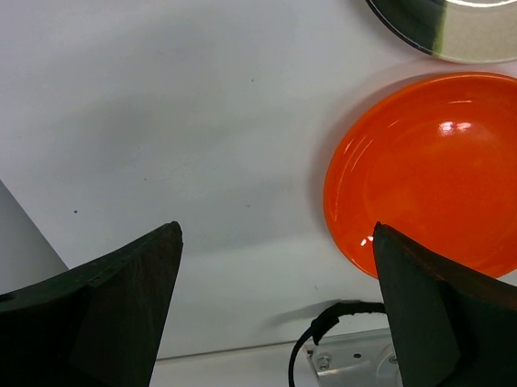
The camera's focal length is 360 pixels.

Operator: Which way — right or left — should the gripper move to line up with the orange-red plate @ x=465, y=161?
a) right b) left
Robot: a
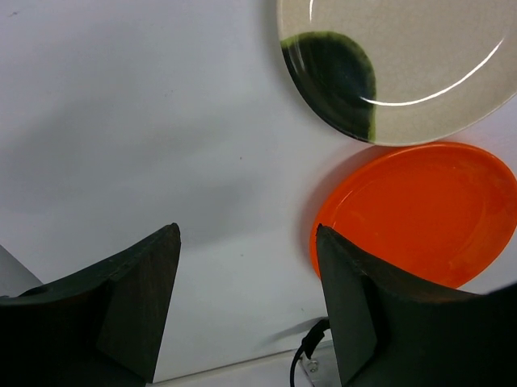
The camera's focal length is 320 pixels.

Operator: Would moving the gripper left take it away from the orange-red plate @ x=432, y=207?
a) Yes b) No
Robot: a
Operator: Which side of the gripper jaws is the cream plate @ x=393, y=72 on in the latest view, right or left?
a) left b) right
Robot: b
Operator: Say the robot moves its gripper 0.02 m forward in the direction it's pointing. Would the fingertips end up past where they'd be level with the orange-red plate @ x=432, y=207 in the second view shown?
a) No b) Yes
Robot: a
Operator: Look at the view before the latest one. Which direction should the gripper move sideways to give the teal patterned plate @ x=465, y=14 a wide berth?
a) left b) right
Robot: a
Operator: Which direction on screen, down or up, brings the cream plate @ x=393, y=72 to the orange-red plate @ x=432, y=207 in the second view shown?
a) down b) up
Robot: a
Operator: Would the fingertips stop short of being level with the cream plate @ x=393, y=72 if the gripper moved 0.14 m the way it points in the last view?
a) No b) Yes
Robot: a
